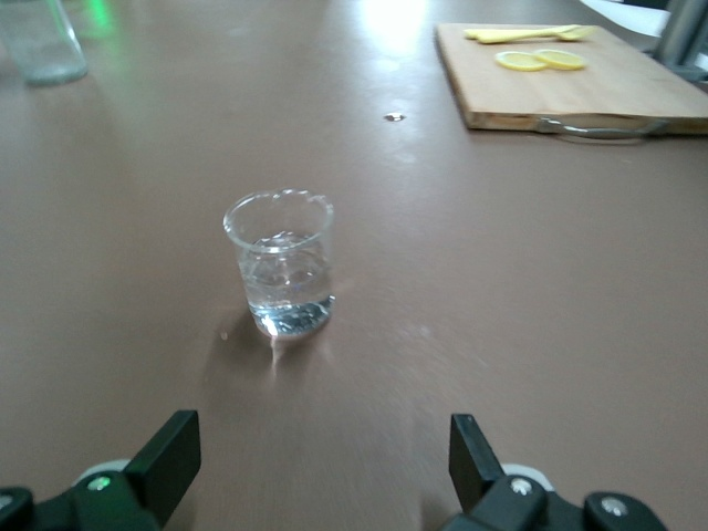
Up or down in my own frame, to aim at the wooden cutting board at pixel (576, 93)? Tell me briefly. Up, as the camera sees it.
how far forward along the gripper's pointing direction is the wooden cutting board at pixel (576, 93) relative to the finger tips
Answer in cm. Tell me briefly. 27.4 cm in the pointing direction.
Does the wooden cutting board at pixel (576, 93) appear on the right-hand side relative to the gripper? Yep.
